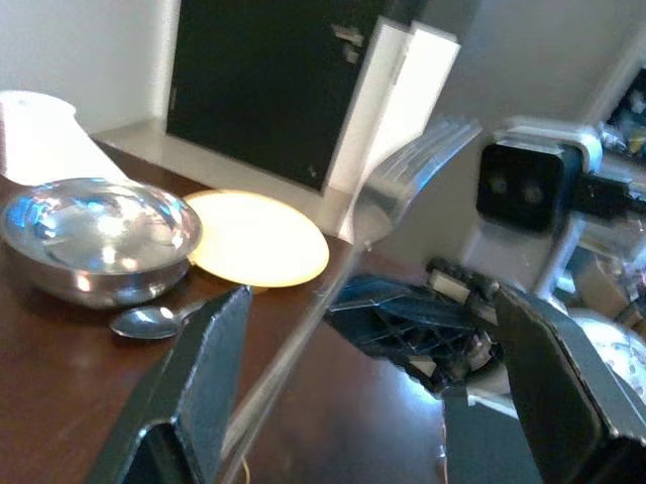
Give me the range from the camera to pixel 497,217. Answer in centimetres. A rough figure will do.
19
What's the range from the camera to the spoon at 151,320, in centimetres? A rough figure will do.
37
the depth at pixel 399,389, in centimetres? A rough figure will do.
40
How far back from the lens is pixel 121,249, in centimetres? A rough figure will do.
40
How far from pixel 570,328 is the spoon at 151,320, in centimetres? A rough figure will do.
36
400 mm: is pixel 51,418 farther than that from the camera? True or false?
False.
